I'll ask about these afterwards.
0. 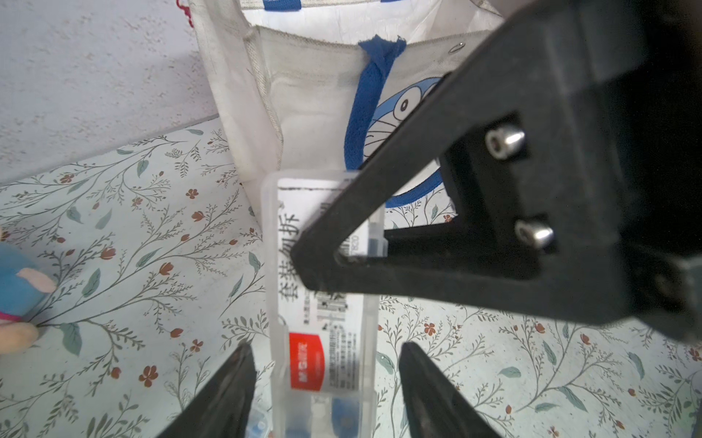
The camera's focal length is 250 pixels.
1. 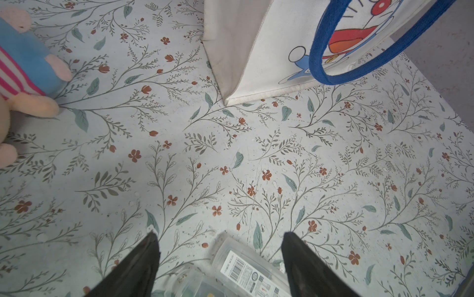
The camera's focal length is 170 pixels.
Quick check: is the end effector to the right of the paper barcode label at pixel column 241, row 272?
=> no
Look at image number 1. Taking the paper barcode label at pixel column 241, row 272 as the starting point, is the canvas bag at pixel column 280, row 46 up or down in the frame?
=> up
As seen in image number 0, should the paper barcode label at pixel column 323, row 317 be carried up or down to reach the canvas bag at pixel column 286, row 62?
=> up
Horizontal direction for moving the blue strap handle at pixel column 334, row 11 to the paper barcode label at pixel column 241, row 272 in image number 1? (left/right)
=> left
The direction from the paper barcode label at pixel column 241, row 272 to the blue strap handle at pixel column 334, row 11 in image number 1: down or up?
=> up
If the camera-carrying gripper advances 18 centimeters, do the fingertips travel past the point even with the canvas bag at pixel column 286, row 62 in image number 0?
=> yes
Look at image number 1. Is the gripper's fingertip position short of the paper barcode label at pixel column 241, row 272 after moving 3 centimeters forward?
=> yes
